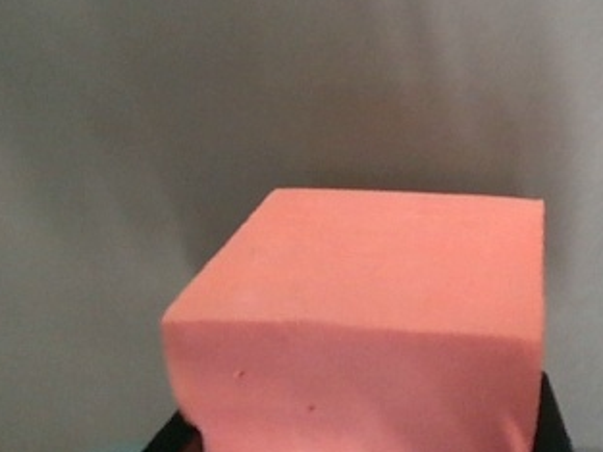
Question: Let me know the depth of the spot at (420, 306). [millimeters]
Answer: 115

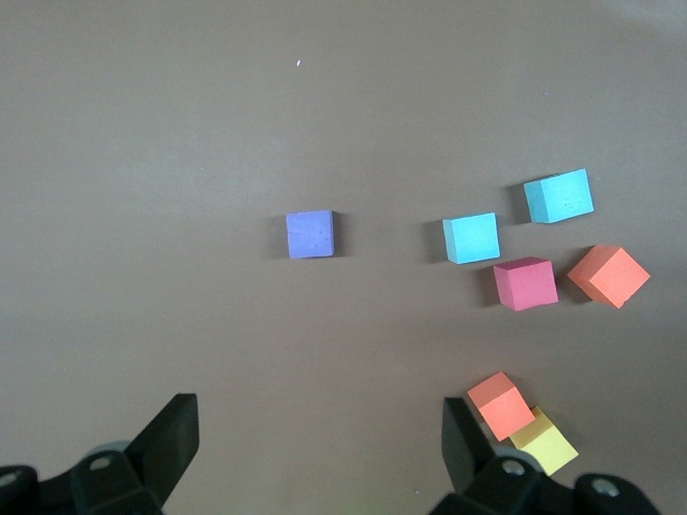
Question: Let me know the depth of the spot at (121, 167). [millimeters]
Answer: 612

